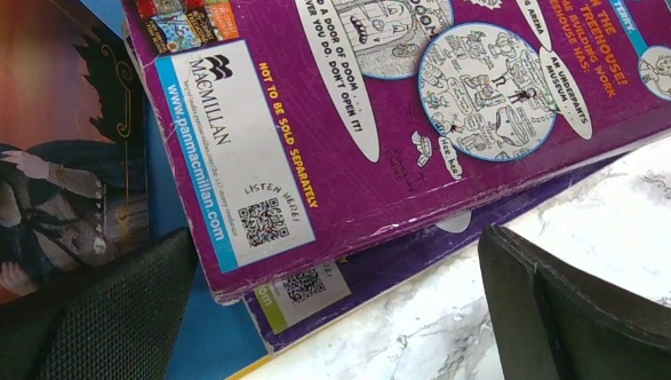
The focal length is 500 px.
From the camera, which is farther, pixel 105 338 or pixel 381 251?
pixel 381 251

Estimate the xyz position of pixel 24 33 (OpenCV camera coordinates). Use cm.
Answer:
(-9.0, -4.5, 14.6)

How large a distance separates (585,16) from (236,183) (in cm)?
14.3

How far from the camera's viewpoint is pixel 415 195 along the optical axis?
6.06 inches

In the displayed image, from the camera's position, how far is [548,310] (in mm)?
96

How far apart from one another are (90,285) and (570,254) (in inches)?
13.30

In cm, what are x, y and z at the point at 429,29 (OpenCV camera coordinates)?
(3.2, -5.5, 16.7)

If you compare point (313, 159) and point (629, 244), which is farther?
point (629, 244)

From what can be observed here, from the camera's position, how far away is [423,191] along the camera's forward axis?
0.154 m

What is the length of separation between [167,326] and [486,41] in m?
0.135

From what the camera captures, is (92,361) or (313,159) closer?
(92,361)

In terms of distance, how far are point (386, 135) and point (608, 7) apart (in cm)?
10.6

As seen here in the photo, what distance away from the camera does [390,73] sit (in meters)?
0.161

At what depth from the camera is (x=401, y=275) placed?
171 millimetres

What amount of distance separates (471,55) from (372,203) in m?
0.064

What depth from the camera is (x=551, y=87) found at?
17.0 cm

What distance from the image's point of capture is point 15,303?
3.60 inches

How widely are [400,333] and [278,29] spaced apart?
228mm

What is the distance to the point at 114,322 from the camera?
10.1 centimetres

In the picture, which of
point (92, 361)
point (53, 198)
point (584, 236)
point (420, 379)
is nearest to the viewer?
point (92, 361)

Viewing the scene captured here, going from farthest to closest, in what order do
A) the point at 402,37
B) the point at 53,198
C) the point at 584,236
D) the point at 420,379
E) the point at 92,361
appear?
the point at 584,236
the point at 420,379
the point at 402,37
the point at 53,198
the point at 92,361

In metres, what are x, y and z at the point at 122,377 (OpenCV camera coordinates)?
(-0.044, 0.038, 0.105)

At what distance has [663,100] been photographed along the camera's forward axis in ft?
0.580
